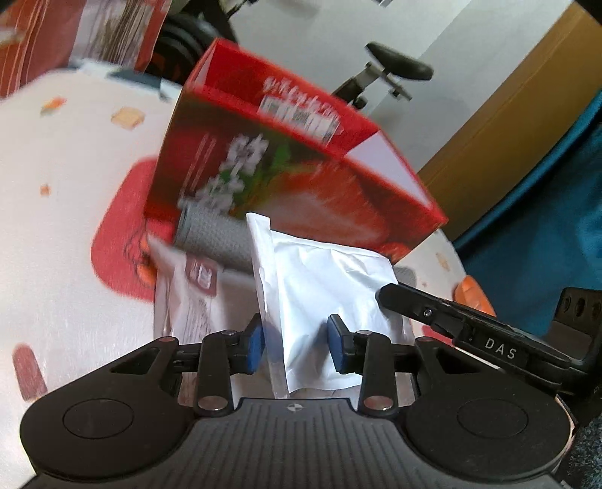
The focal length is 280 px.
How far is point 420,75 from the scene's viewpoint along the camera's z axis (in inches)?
26.91

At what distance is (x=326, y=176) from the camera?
0.221m

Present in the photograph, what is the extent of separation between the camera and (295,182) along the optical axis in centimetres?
22.2

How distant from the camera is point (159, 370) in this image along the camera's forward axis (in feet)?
0.225

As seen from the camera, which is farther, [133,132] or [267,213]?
[133,132]

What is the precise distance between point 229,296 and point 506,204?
38.82 inches

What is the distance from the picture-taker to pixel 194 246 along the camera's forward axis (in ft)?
0.630

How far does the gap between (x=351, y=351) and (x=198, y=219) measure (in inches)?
5.58

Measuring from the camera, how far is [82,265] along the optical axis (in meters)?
0.165

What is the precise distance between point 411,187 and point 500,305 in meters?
0.496

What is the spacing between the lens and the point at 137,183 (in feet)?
0.783

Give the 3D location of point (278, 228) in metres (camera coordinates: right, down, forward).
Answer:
(-0.016, -0.023, 0.262)

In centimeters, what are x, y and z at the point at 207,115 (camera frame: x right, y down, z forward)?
(-5.9, -9.2, 16.4)

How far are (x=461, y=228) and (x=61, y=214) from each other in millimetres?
1068

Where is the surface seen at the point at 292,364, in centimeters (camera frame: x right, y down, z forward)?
(-0.1, 5.6, 13.6)

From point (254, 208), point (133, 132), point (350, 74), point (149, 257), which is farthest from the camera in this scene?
point (350, 74)

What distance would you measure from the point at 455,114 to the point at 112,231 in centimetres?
91.3

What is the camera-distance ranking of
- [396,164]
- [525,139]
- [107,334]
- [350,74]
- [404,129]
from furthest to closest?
[350,74]
[404,129]
[525,139]
[396,164]
[107,334]

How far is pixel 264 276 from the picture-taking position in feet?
0.456

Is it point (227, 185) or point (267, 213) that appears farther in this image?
point (267, 213)

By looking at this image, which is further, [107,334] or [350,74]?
[350,74]

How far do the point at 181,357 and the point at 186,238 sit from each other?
120 millimetres

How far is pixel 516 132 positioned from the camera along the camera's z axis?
57.9 centimetres
